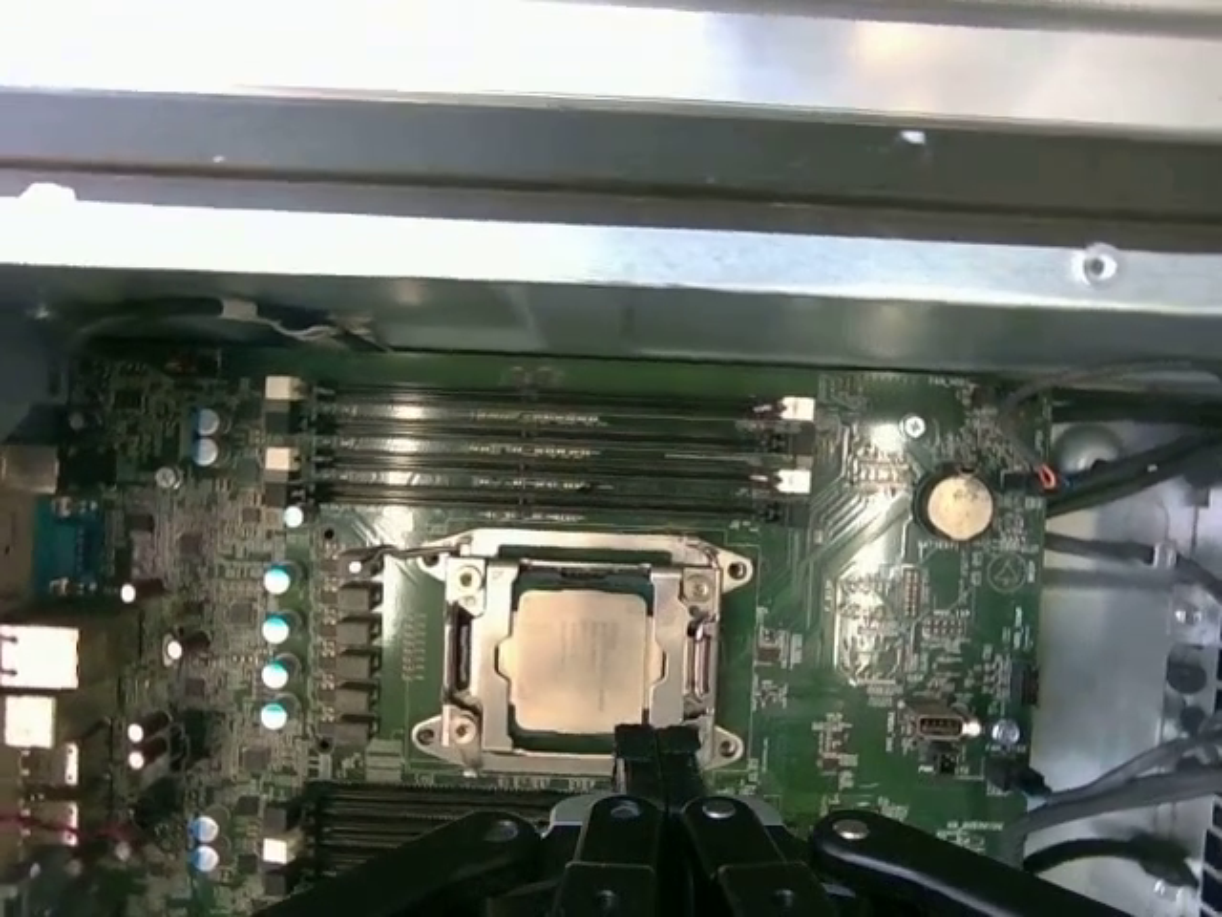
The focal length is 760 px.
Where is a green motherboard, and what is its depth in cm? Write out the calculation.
Position in the image: (260, 497)
Edge pixels: (111, 632), (1033, 632)
Size in pixels = 1033 - 111 = 922 px
Actual size: about 28.1 cm
Depth = focal length * actual size / size in pixels = 760 * 28.1 / 922 = 23.2 cm
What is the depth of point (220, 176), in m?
0.082
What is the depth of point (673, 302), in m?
0.153
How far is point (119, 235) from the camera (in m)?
0.082
